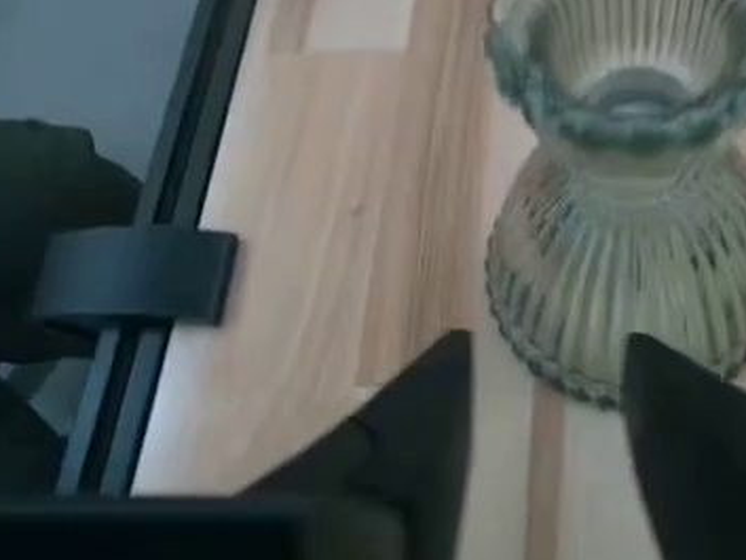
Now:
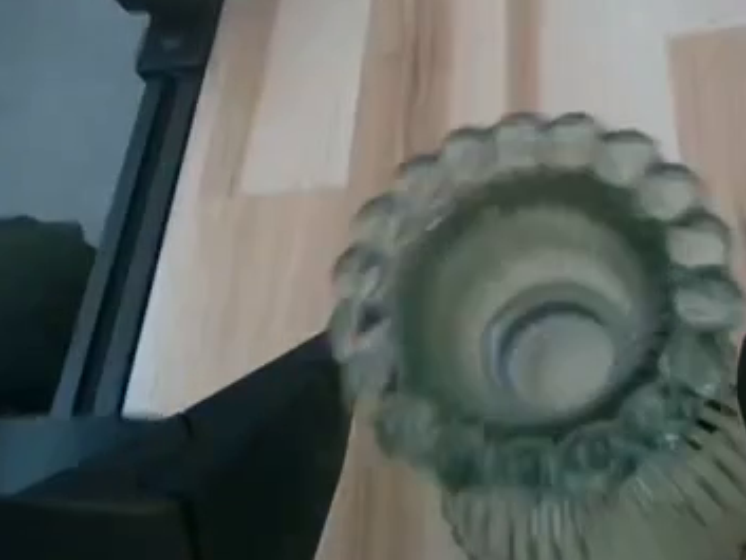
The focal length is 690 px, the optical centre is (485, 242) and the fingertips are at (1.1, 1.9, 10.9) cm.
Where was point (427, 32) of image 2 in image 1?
out of view
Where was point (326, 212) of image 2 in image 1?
[386, 74]
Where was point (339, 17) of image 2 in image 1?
out of view
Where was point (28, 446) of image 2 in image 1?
[109, 255]
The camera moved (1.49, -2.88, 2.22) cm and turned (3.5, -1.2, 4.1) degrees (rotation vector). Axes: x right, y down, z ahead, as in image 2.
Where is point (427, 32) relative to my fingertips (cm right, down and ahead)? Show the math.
In image 1: out of view, so can't triangulate
Estimated depth ≈ 20.3 cm
Right of the camera = (x - centre x) · depth / focal length = (427 - 485) · 20.3 / 690 = -1.7 cm
Down from the camera = (y - centre y) · depth / focal length = (32 - 242) · 20.3 / 690 = -6.2 cm
From the fingertips = (right, down, depth) - fingertips = (-1.7, -6.2, 20.3) - (1.1, 1.9, 10.9) = (-2.8, -8.1, 9.4) cm
If I closed now, would that point be between the fingertips? no
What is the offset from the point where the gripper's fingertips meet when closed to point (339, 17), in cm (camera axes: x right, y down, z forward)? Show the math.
In image 1: out of view, so can't triangulate
Estimated depth ≈ 21.4 cm
Right of the camera = (x - centre x) · depth / focal length = (339 - 485) · 21.4 / 690 = -4.5 cm
Down from the camera = (y - centre y) · depth / focal length = (17 - 242) · 21.4 / 690 = -7.0 cm
From the fingertips = (right, down, depth) - fingertips = (-4.5, -7.0, 21.4) - (1.1, 1.9, 10.9) = (-5.6, -8.9, 10.5) cm
If I closed now, would that point be between the fingertips? no
